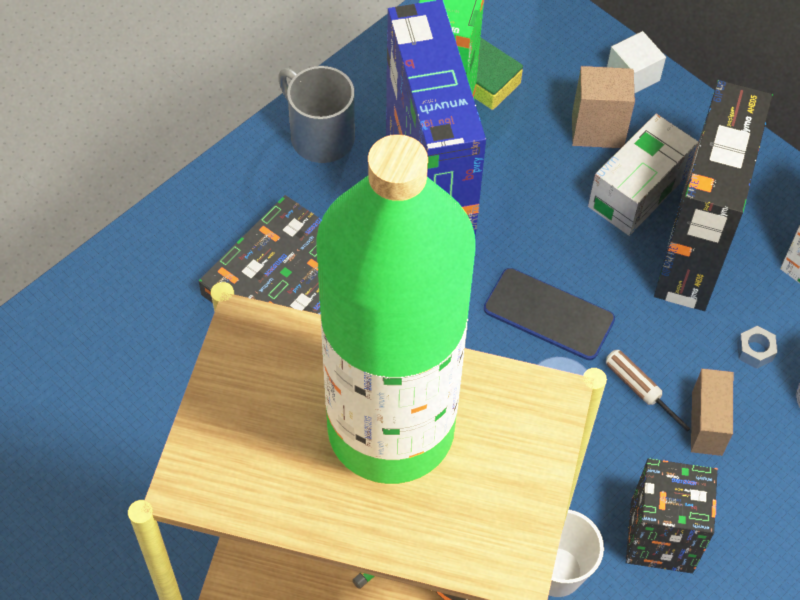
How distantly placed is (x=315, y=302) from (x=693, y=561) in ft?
1.640

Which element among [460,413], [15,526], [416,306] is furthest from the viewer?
[15,526]

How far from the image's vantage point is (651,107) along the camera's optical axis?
1.870 m

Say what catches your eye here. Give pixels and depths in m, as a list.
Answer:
- box (603,107): 1.769 m
- nut (758,338): 1.693 m

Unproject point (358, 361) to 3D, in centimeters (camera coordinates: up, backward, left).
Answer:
(-3.6, -86.6, 2.4)

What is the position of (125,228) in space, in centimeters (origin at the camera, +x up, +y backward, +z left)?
(8.5, -176.6, 32.4)

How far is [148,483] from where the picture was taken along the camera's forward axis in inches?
63.05

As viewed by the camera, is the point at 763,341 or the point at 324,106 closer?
the point at 763,341

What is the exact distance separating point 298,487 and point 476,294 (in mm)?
753

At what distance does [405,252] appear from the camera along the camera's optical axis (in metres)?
0.786

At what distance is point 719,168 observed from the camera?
5.154 ft

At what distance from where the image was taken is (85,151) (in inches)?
112.93

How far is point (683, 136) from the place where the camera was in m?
1.761

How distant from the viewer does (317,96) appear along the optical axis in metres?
1.827

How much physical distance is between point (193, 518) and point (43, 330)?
0.761m

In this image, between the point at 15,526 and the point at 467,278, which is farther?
the point at 15,526

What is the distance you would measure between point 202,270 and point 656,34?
80.8cm

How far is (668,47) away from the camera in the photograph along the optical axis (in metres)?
2.151
